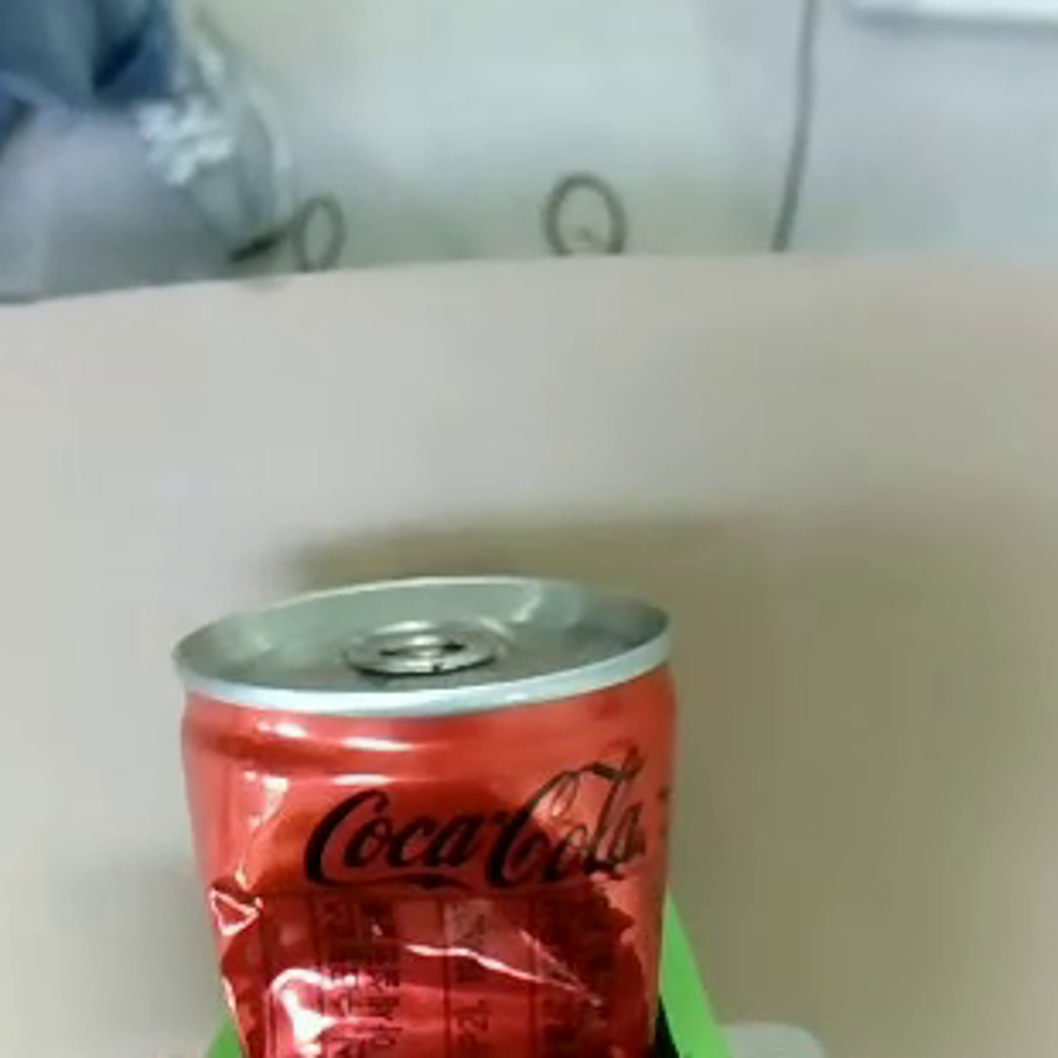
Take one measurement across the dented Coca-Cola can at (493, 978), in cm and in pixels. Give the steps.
Physical size ~ 4.2 cm
Edge pixels: (227, 995), (659, 968)
Apparent size = sqrt((659 - 227)**2 + (995 - 968)**2) = 433 px
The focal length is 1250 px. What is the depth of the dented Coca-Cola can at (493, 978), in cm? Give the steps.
Distance = focal length * physical size / apparent size = 1250 * 4.2 / 433 = 12.1 cm
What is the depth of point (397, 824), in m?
0.11
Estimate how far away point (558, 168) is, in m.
0.93
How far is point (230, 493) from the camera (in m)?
0.15
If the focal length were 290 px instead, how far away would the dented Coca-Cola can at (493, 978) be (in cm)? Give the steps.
Distance = focal length * physical size / apparent size = 290 * 4.2 / 433 = 2.8 cm
